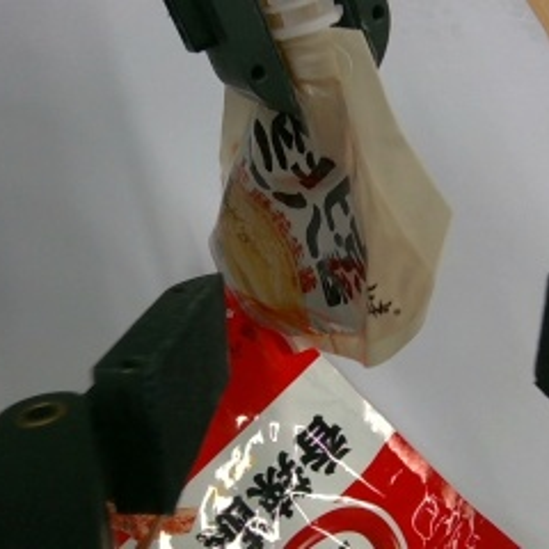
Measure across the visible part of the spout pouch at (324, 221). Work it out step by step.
True span ≈ 6.5 cm
Edges: (269, 111), (392, 354)
Span in pixels = √((392 − 269)² + (354 − 111)²) = 272 px
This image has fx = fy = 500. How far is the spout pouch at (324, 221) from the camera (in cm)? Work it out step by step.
Depth = focal length × true span / span in pixels = 500 × 6.5 / 272 = 11.9 cm
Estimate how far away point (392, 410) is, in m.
0.276
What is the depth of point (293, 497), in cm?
24.2
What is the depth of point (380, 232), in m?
0.106
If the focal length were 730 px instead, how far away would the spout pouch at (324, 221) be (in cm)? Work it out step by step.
Depth = focal length × true span / span in pixels = 730 × 6.5 / 272 = 17.4 cm
